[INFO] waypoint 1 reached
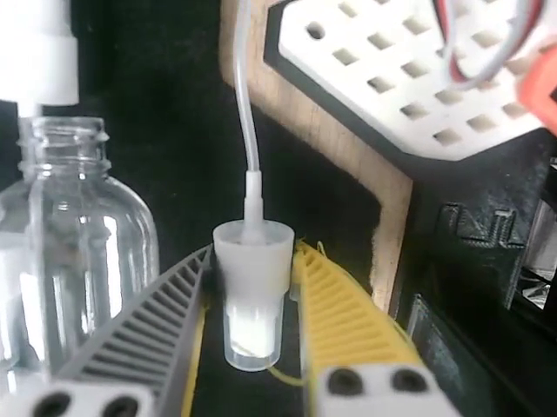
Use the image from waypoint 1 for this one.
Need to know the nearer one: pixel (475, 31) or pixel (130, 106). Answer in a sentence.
It looks like pixel (475, 31) is nearer.
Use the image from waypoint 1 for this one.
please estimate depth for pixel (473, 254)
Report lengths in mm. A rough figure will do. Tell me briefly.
Around 130 mm.
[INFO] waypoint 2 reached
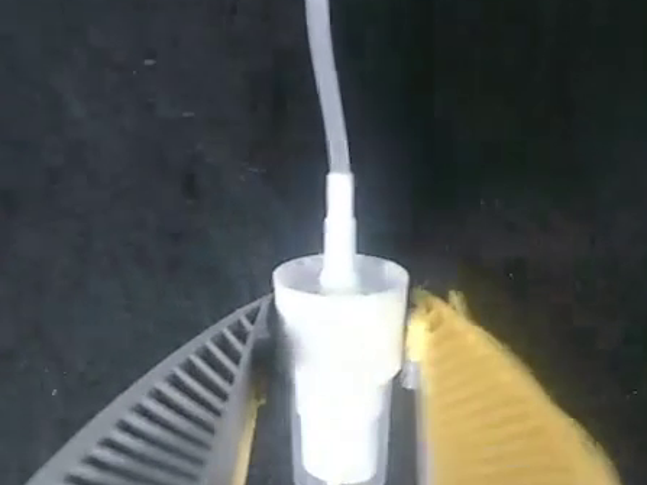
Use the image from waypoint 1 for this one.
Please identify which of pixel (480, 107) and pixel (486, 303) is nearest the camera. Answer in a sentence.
Pixel (480, 107) is nearer.
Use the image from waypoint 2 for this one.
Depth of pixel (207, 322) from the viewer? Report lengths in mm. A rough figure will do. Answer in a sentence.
It's roughly 167 mm from the lens.
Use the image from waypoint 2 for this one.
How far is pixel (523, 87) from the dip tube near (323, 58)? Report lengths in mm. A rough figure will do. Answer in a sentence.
I get 44 mm.
